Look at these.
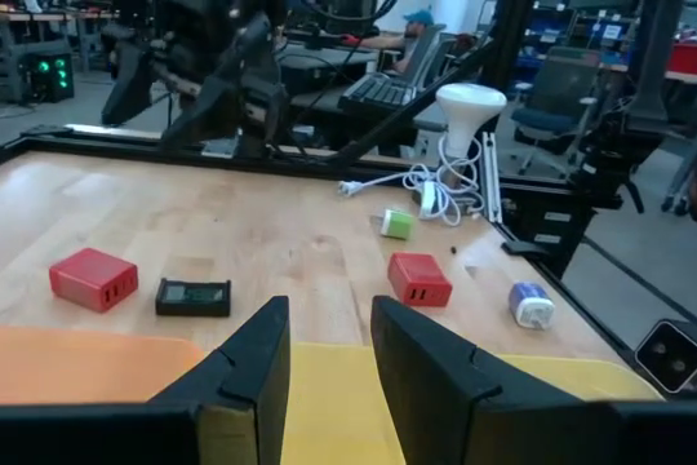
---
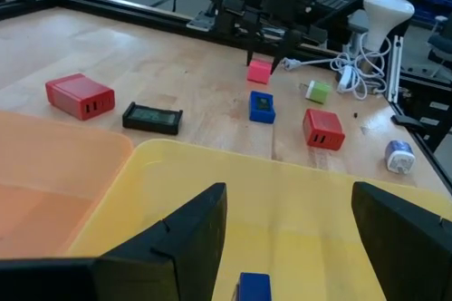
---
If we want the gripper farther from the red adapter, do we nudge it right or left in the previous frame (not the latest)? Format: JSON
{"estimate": "right"}

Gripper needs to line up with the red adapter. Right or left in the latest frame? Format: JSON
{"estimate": "left"}

